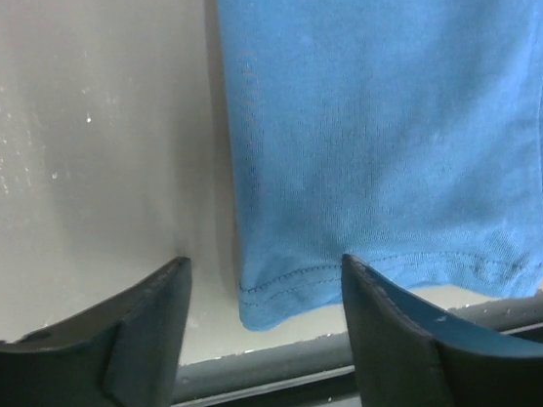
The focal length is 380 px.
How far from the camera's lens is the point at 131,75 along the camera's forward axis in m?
0.124

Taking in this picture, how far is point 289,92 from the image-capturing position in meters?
0.129

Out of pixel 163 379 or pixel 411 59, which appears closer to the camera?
pixel 163 379

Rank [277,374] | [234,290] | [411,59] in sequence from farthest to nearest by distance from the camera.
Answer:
[277,374], [234,290], [411,59]

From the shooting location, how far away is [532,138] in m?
0.148

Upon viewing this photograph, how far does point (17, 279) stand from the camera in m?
0.137

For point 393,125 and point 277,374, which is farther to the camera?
point 277,374

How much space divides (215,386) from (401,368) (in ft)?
0.409

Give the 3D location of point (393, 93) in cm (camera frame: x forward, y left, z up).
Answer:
(13.5, -4.2, 3.8)

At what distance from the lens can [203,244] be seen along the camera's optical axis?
0.149m

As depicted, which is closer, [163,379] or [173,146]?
[163,379]

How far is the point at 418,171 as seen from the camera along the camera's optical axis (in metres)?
0.144

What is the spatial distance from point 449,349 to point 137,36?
0.120 meters

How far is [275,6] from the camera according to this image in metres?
0.121

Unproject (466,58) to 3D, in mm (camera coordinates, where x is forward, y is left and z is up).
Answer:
(134, -67, 50)

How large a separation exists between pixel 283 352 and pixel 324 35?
138mm

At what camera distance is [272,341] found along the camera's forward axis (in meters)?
0.173

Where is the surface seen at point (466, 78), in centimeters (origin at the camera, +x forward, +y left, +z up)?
(13.5, -6.8, 4.4)

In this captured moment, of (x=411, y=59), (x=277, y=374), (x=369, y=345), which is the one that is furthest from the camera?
(x=277, y=374)

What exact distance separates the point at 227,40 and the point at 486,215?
118 millimetres

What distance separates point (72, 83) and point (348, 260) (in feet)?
0.360

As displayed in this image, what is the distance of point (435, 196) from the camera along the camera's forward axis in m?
0.148

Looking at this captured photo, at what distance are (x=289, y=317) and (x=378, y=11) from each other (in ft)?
0.392
